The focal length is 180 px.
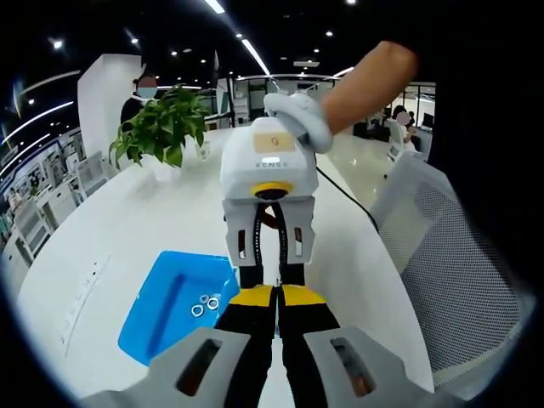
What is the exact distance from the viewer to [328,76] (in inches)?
190.73

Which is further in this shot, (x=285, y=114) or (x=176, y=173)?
(x=176, y=173)

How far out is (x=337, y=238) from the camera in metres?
0.316

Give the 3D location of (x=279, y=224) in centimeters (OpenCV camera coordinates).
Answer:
(0.4, 1.9, 17.1)

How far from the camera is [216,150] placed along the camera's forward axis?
2.956 feet

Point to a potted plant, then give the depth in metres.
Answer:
(162, 127), 0.410 metres

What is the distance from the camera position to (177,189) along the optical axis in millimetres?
523

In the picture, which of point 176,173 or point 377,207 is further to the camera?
point 176,173

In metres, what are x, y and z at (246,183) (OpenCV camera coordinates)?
(-0.018, -0.013, 0.109)

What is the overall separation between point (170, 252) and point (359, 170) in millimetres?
2930

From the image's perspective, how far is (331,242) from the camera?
30.7 centimetres

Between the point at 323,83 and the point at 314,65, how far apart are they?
0.793m

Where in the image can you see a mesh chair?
[459,264]

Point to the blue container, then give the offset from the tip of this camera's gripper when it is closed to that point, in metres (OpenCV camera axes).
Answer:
(162, 315), offset (-0.162, 0.098, 0.064)

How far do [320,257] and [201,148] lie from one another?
0.635m

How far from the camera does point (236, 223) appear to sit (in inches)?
6.43

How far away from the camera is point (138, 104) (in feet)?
3.173

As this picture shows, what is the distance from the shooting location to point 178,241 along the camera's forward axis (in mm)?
319

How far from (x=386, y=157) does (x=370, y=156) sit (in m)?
0.439

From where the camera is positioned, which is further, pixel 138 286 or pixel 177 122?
pixel 177 122
